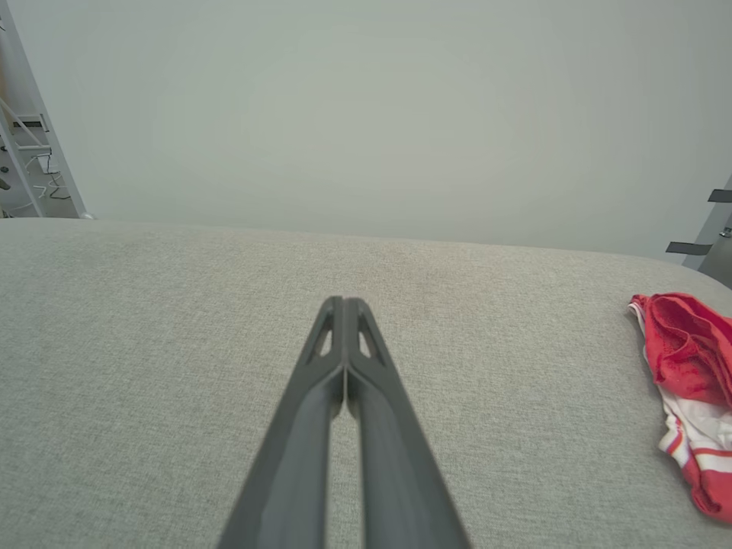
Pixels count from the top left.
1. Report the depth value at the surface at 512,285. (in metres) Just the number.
0.384
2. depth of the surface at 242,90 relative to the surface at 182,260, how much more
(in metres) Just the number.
0.198
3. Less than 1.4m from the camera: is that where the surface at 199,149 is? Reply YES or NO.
YES
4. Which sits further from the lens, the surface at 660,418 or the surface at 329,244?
surface at 329,244
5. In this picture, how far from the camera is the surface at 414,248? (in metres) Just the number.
0.456
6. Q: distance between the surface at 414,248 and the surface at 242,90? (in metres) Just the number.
0.396
